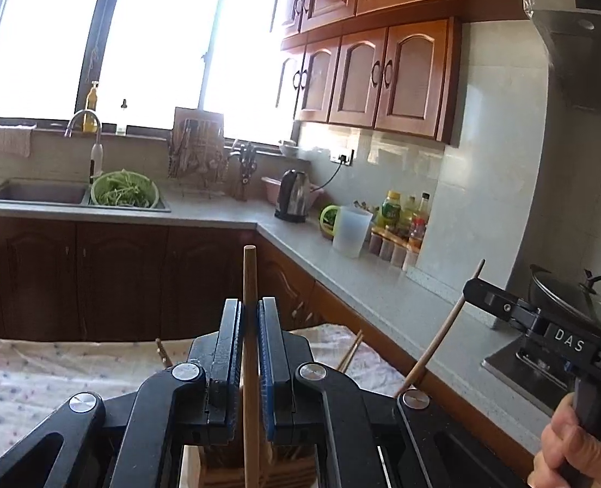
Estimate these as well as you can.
whether the wooden holder at pixel (230, 480) is farther from the viewer than the cloth-covered tabletop at pixel (44, 371)
Yes or no?
Answer:
no
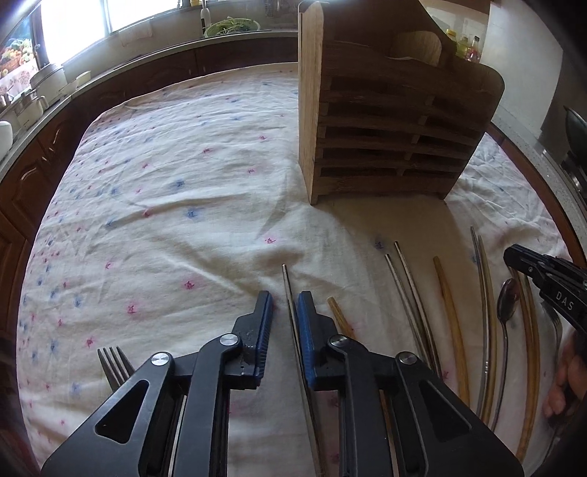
whether the cloth-covered table at pixel (175, 190) is farther from the viewer than the metal chopstick at pixel (290, 293)
Yes or no?
Answer:
yes
